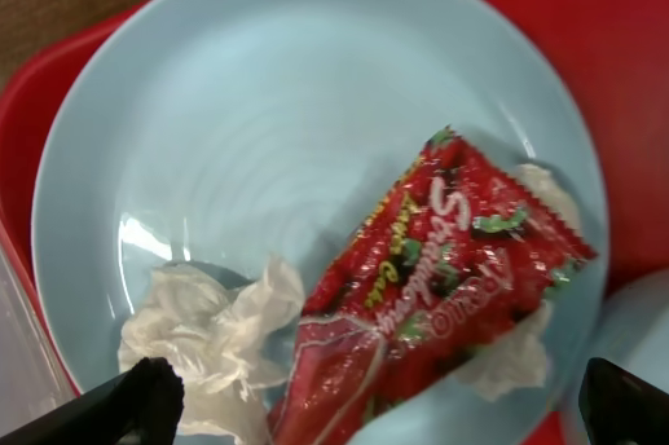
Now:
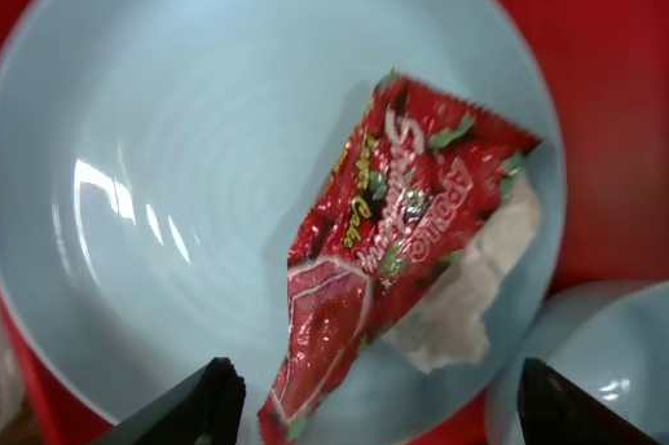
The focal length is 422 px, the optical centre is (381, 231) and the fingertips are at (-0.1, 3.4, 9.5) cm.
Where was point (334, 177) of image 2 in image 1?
[365, 232]
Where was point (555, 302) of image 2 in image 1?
[620, 297]
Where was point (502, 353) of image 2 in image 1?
[568, 366]
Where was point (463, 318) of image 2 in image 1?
[520, 344]
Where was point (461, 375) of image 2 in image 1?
[525, 400]
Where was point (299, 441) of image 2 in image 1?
out of view
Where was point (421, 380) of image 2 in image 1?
[485, 410]
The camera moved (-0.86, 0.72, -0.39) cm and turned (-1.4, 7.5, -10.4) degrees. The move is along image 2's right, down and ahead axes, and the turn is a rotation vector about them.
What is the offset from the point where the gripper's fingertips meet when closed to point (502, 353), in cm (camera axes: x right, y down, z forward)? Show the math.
Same point in image 1: (568, 366)
Lens distortion: small
Without the rotation = (568, 366) rotated by (1.4, -7.5, 10.4) degrees = (480, 374)
Parallax in x = 480 − 502 = -22 px
Pixels from centre = 480 − 381 = 99 px
Depth = (focal length × move right − pixels from centre × move ahead) / parallax = (422 × (-0.86) − 99 × (-0.39)) / (-22) = (-362.92 − (-38.61)) / (-22) = -324.31 / (-22) = 14.7 cm
Right of the camera = (x − centre x) × depth / focal length = (502 − 381) × 14.7 / 422 = 4.2 cm
Down from the camera = (y − centre y) × depth / focal length = (353 − 231) × 14.7 / 422 = 4.2 cm
Offset = (right, down, depth) − fingertips = (4.2, 4.2, 14.7) − (-0.1, 3.4, 9.5) = (4.3, 0.8, 5.2) cm
Would the fingertips close on that exact spot? no
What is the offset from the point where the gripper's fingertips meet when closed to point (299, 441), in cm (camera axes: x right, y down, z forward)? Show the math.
Same point in image 1: out of view, so can't triangulate
Depth by eye ≈ 15.2 cm
Right of the camera = (x − centre x) × depth / focal length = (299 − 381) × 15.2 / 422 = -3.0 cm
Down from the camera = (y − centre y) × depth / focal length = (441 − 231) × 15.2 / 422 = 7.6 cm
Offset = (right, down, depth) − fingertips = (-3.0, 7.6, 15.2) − (-0.1, 3.4, 9.5) = (-2.9, 4.2, 5.7) cm
Would the fingertips close on that exact spot? no
